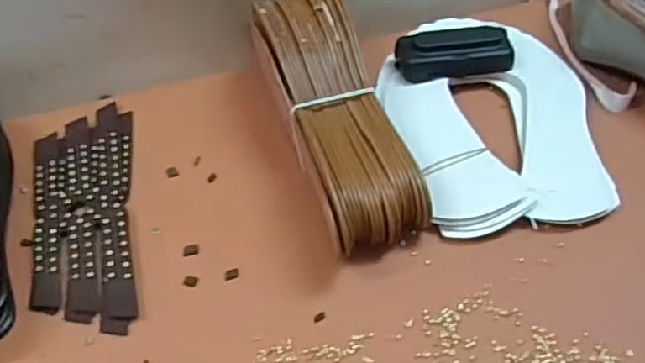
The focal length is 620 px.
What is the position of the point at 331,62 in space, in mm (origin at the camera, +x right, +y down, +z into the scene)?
(8, -95, 521)

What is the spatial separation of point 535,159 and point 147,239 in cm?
31.9

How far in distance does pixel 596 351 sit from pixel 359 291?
0.171 meters

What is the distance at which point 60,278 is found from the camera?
18.33 inches

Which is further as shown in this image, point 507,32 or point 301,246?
point 507,32

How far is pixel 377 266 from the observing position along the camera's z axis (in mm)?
470

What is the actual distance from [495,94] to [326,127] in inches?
7.60

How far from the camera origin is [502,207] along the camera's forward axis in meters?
0.478

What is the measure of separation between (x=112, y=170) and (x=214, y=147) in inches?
3.42

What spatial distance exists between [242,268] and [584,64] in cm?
38.9

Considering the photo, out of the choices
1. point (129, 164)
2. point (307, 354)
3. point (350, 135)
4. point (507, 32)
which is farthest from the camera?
point (507, 32)

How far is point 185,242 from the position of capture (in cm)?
49.2

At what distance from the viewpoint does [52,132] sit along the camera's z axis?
0.561m

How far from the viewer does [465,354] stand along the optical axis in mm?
420

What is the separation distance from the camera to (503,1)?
69.3cm

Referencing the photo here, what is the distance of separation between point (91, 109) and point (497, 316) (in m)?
0.395

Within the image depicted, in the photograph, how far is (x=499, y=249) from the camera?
47.5 centimetres

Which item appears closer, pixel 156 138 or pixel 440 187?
pixel 440 187

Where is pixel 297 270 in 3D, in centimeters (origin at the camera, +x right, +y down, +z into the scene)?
(-1.8, 6.8, 47.1)

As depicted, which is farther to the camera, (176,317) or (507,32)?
(507,32)

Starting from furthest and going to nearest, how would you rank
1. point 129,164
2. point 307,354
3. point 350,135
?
point 129,164 → point 350,135 → point 307,354

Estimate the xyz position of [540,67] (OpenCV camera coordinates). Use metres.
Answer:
(0.202, -0.104, 0.579)

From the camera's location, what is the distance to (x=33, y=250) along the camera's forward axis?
18.88 inches
